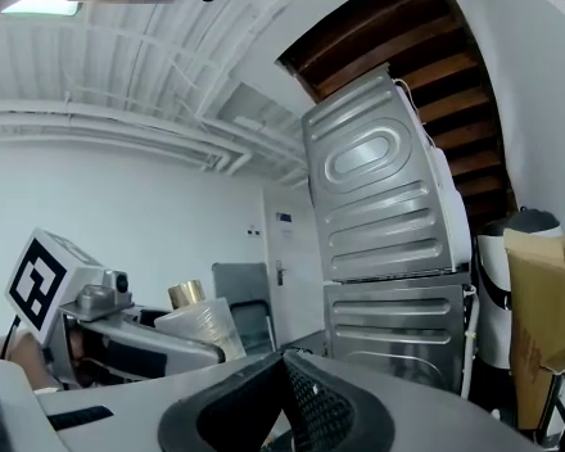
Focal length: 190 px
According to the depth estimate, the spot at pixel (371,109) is 0.67 m from the camera.
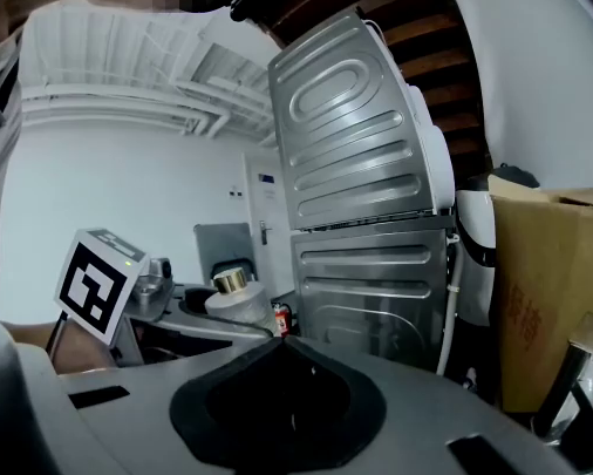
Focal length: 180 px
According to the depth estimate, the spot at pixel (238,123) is 2.09 m from the camera.
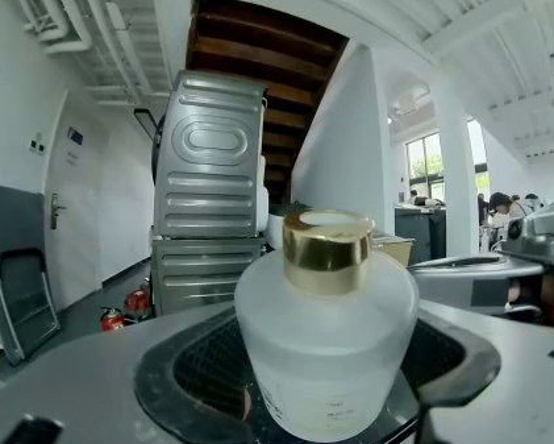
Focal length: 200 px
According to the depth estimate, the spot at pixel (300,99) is 1.67 m from the camera.
